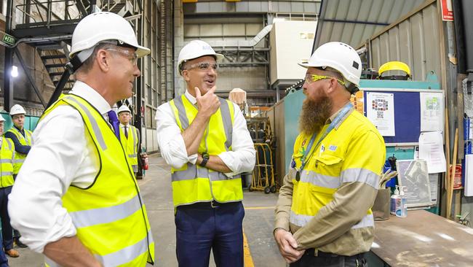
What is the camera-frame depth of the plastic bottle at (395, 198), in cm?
263.0
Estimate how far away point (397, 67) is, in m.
3.32
